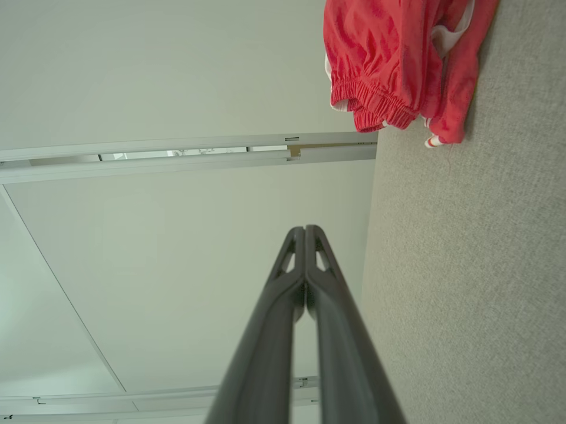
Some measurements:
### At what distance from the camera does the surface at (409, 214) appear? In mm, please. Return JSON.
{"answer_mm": 309}

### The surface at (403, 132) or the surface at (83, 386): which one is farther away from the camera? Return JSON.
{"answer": "surface at (83, 386)"}

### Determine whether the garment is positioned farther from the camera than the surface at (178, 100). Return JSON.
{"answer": false}

